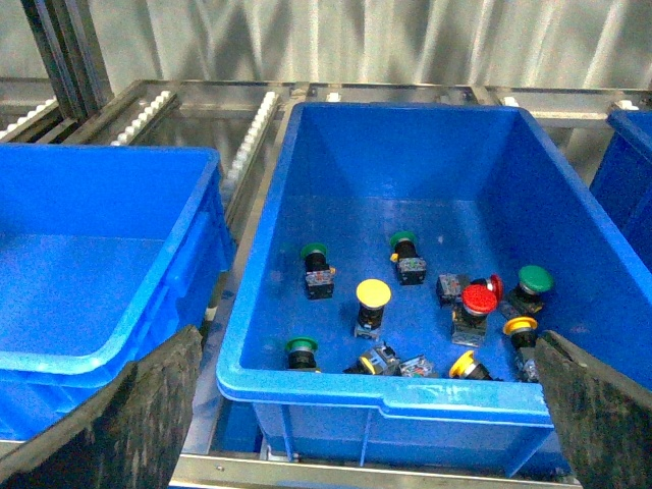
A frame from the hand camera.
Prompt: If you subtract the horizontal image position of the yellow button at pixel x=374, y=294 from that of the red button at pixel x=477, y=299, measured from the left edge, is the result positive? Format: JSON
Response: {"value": "yes"}

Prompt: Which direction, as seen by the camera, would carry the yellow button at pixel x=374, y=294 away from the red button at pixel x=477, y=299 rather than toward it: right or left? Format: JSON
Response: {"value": "left"}

